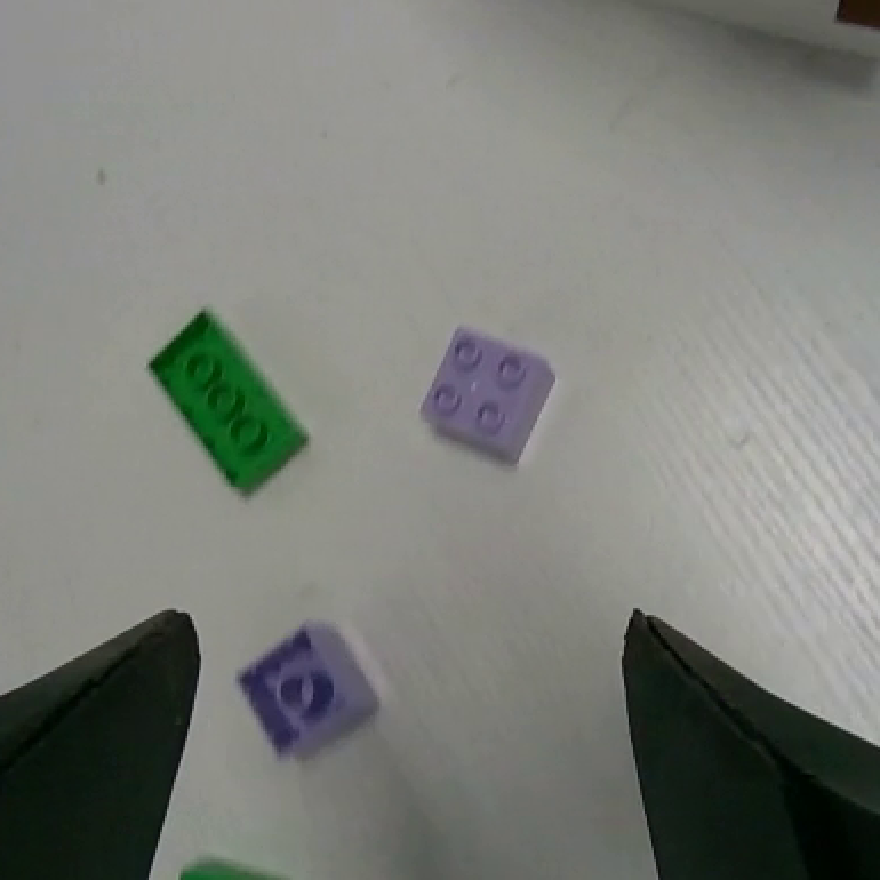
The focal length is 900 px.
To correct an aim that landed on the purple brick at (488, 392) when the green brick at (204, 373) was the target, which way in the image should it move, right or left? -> Left
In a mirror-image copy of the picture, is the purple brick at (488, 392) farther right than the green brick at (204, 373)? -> No
